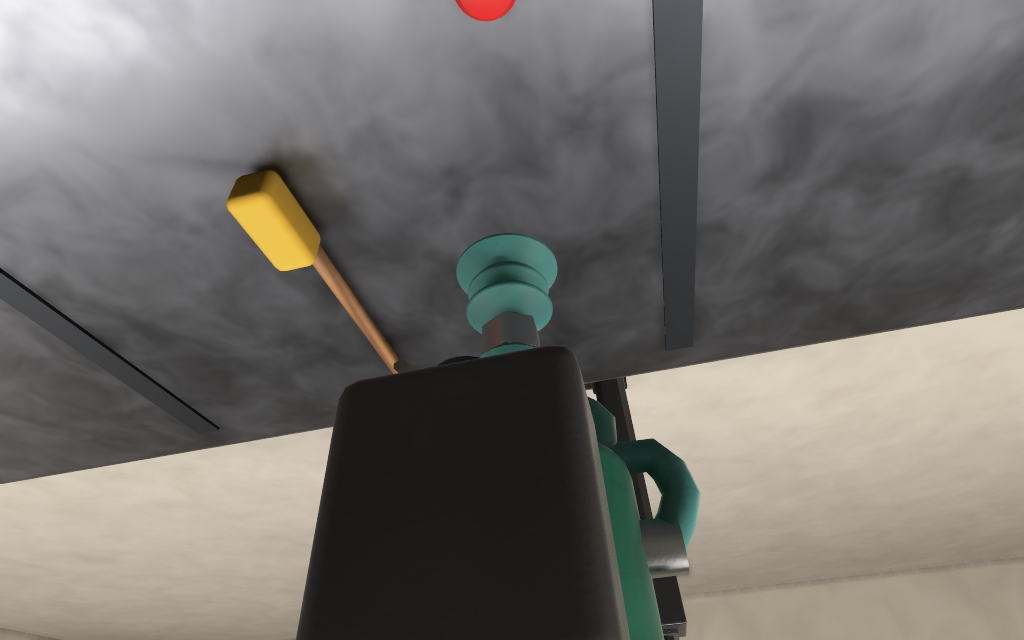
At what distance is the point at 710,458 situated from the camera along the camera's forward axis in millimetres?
2633

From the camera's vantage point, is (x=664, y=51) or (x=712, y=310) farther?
(x=712, y=310)

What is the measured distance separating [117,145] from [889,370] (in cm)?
247.3

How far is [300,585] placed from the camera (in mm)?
3923

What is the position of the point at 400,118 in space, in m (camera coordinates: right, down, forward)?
(-0.064, -0.115, 0.313)

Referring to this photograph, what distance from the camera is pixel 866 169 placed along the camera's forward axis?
1.170 feet

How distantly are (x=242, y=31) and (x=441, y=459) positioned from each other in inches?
11.57

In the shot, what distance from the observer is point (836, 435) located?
2.511 metres

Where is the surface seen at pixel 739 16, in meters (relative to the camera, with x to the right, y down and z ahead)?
(0.116, -0.155, 0.279)

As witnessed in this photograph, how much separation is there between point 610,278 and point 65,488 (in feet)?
10.196

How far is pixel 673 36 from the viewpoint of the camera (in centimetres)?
28.2

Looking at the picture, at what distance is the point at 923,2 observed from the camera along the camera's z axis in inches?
10.97

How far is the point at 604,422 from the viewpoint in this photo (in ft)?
0.331

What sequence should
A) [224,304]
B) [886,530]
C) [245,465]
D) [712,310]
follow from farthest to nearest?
[886,530], [245,465], [712,310], [224,304]

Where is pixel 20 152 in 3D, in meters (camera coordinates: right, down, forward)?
(-0.285, -0.097, 0.317)

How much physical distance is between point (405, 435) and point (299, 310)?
15.84 inches

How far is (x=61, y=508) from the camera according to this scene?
269.4 centimetres

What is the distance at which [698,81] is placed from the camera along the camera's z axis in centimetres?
30.2

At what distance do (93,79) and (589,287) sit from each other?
331 millimetres

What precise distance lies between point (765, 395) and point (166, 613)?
4.770 metres

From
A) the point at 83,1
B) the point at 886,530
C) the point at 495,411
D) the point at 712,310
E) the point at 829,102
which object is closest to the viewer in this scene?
the point at 495,411

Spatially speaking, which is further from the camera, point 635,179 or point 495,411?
point 635,179
